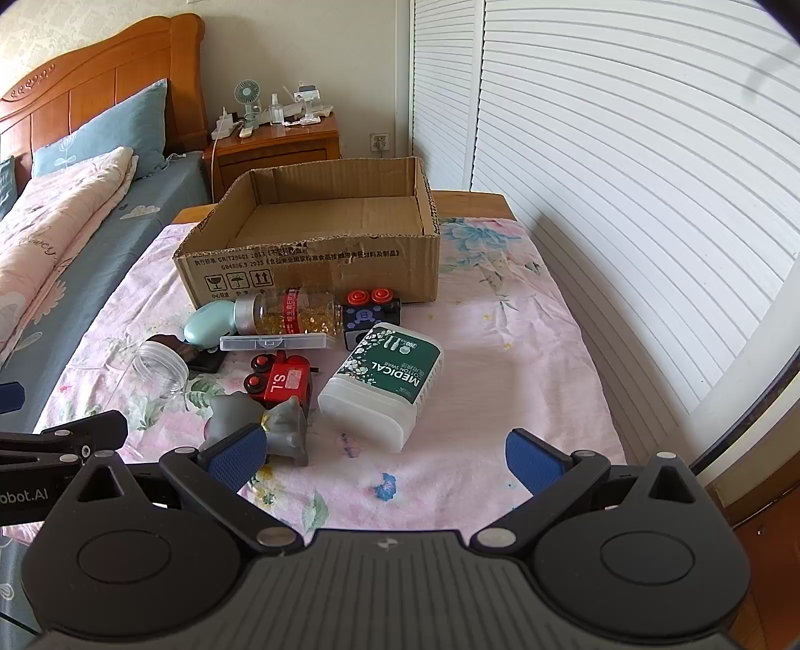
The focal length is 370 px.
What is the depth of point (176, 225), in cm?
51.8
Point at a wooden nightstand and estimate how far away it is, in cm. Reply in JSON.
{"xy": [270, 145], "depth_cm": 106.2}
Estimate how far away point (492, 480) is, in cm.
23.7
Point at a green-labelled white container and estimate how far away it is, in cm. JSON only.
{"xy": [376, 396], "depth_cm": 23.9}
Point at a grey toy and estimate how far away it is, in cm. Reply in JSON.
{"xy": [284, 425], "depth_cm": 22.6}
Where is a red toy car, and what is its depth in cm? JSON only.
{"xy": [279, 378], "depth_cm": 27.0}
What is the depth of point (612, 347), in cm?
46.4
